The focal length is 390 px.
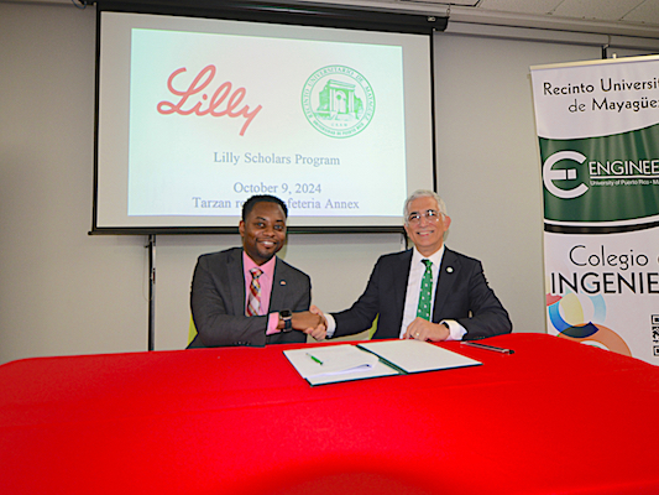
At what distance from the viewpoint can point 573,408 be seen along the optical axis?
0.64 metres

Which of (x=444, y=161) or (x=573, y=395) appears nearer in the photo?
(x=573, y=395)

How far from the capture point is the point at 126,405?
71 centimetres

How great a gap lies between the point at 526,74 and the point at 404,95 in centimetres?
119

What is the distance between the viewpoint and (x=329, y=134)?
2.66 m

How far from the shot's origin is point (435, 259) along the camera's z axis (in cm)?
192

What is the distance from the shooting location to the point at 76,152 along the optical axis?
2628mm

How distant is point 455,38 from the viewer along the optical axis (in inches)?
120

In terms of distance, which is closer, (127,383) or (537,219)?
(127,383)

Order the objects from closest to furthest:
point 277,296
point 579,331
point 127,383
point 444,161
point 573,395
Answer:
point 573,395, point 127,383, point 277,296, point 579,331, point 444,161

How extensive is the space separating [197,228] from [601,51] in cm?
357

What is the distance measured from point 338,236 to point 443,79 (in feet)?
4.97

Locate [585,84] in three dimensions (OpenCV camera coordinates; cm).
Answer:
(166, -106, 247)

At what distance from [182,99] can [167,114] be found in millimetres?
136

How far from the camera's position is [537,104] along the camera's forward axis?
2.49m

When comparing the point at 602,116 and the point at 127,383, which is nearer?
the point at 127,383

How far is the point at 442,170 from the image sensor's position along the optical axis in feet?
9.84

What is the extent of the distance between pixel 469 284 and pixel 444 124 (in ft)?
5.50

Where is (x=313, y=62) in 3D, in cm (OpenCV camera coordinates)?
(-11, -127, 265)

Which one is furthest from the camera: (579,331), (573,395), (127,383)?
(579,331)

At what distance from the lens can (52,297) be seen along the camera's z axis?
2.58 m

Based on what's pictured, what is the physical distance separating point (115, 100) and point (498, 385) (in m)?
2.64

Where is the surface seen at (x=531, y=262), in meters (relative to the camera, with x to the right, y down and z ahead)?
(1.63, 0.12, 3.07)
